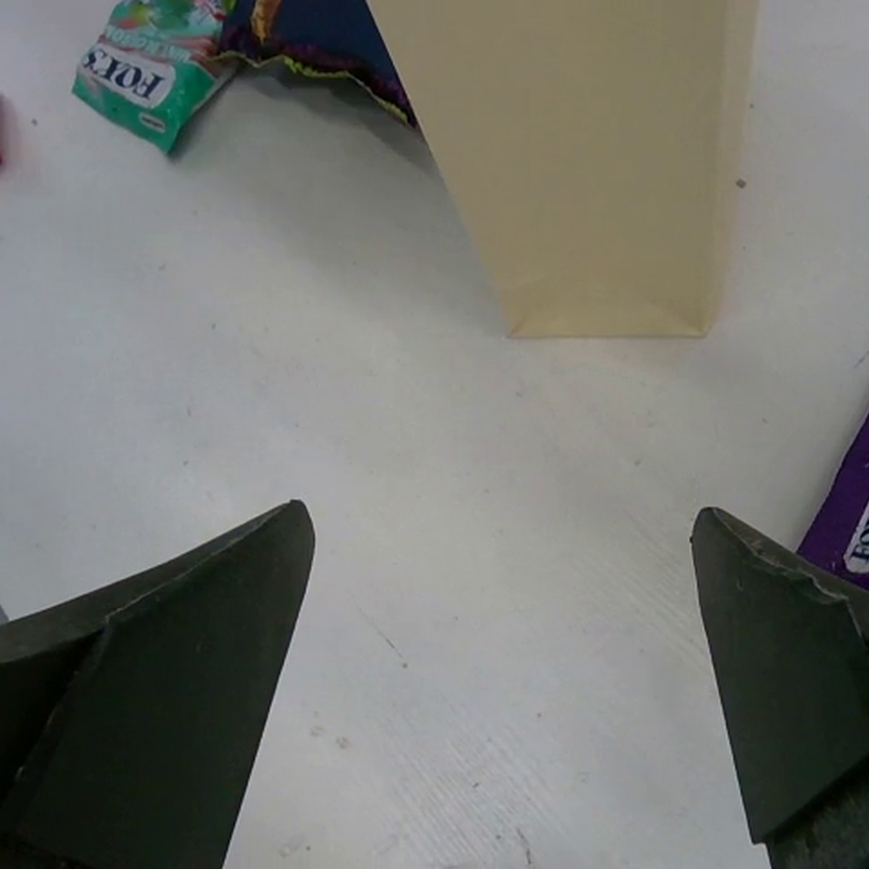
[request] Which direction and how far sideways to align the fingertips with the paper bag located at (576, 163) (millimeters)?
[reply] Right by 22 mm.
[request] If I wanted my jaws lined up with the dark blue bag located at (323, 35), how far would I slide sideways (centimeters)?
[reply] Left by 12.4 cm.
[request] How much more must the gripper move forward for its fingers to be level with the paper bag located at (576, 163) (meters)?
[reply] Around 0.170 m.
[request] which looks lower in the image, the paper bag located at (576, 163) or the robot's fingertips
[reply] The robot's fingertips.
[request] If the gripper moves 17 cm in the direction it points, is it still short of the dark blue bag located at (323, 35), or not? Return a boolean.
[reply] True
